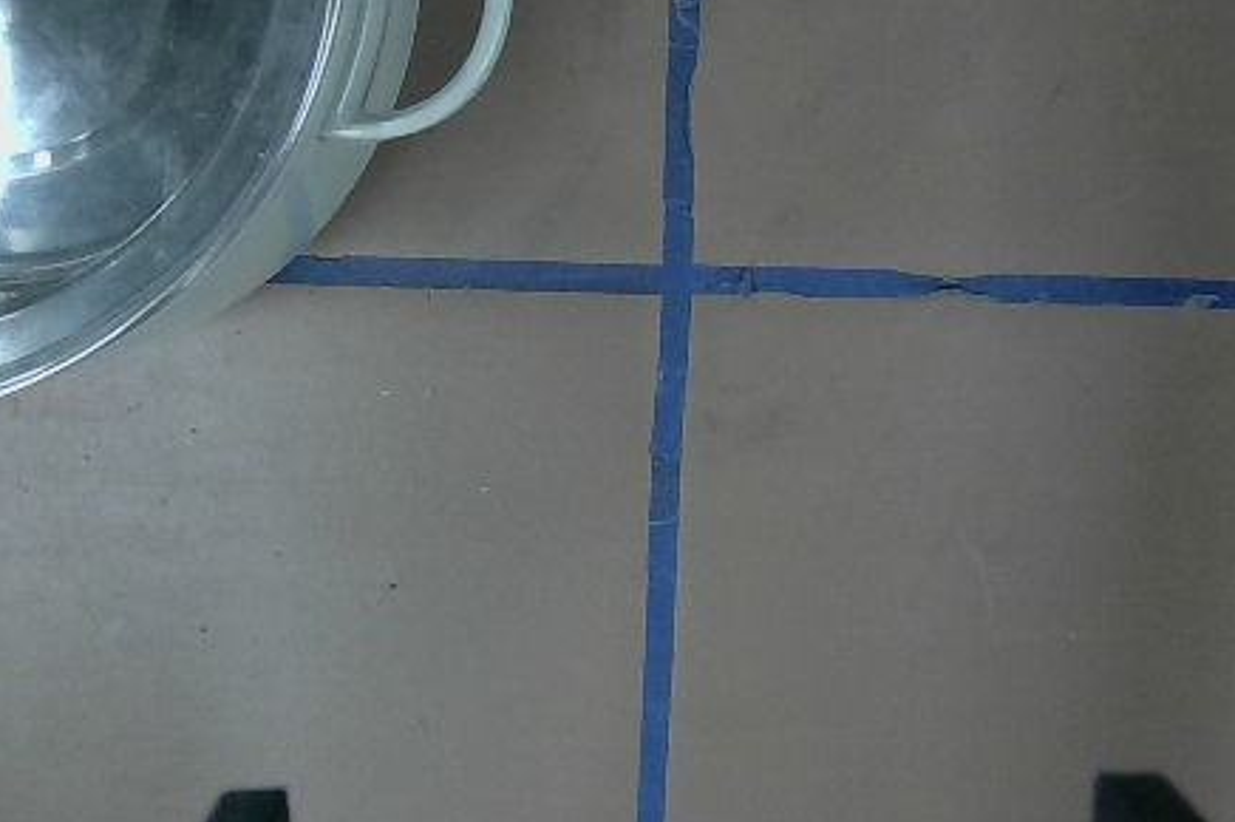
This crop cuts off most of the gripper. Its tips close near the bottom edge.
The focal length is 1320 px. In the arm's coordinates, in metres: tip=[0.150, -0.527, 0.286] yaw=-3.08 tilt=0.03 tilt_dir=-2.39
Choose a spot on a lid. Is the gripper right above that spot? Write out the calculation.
Lid: at (15, 24)
Where the gripper would land: (606, 427)
Gap right in the image ≈ -0.158 m
Gap up in the image ≈ 0.127 m
Image right, in the arm's axes = (cos(yaw), sin(yaw)) = (cos(-3.08), sin(-3.08)) = (-0.998, -0.062)
Image up, in the arm's axes = (-sin(yaw), cos(yaw)) = (0.062, -0.998)
Move = gap right × image right + gap up × image up = -0.158 × (-0.998, -0.062) + 0.127 × (0.062, -0.998) = (0.166, -0.117) m
New position = tip + move = (0.150, -0.527) + (0.166, -0.117) = (0.316, -0.644) m
Distance to move = √(0.166² + (-0.117)²) = 0.203 m
Lined up (within 0.02 m)? 0.203 ≥ 0.02, so no
